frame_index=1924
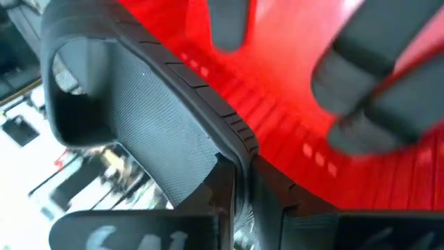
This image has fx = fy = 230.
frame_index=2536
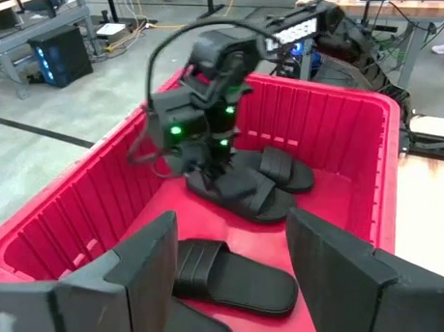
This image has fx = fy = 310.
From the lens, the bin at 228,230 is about 24 inches away.
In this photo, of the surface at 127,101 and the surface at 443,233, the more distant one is the surface at 127,101.
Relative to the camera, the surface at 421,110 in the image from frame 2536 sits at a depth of 99 inches.
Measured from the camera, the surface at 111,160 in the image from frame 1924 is 145 inches away.
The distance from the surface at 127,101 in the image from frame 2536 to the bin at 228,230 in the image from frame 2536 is 101 inches.
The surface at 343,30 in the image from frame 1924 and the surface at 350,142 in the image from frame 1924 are 8 inches apart.
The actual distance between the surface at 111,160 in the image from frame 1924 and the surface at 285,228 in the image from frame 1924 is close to 162 inches.
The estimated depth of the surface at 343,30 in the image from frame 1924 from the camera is 13 inches.
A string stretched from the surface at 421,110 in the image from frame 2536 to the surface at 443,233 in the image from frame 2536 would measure 91 inches.
